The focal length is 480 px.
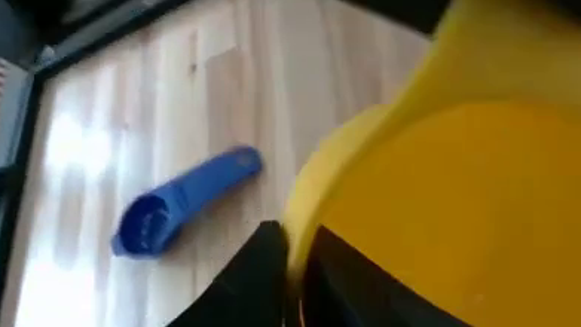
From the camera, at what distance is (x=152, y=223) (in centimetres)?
37.5

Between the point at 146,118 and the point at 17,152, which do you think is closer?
the point at 146,118

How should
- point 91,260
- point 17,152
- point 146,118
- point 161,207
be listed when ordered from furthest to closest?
1. point 17,152
2. point 146,118
3. point 91,260
4. point 161,207

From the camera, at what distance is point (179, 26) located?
490 millimetres

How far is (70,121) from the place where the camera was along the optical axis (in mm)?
514

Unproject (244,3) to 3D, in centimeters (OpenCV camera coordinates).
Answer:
(-4.4, -15.2, 45.5)

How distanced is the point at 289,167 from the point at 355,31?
11.9 cm

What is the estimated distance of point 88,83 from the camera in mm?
527

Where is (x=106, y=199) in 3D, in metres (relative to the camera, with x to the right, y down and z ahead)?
(-0.170, 0.034, 0.432)

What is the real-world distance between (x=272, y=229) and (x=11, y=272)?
1.499ft

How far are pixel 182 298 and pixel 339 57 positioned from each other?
0.22 meters

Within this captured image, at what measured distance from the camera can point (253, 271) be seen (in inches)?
3.06

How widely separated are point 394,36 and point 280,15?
11.5cm

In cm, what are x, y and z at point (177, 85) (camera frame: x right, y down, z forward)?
(-10.8, -7.4, 45.2)

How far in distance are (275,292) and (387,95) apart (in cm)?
28.5

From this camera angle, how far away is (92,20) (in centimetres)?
55.1

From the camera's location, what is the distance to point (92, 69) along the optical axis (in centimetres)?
53.6

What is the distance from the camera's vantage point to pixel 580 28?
102 mm

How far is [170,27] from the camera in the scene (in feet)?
1.63

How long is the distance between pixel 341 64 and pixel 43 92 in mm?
393

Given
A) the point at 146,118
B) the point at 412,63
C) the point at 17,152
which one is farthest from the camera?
the point at 17,152

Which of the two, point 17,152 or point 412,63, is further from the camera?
point 17,152

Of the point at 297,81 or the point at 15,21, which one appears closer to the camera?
the point at 15,21
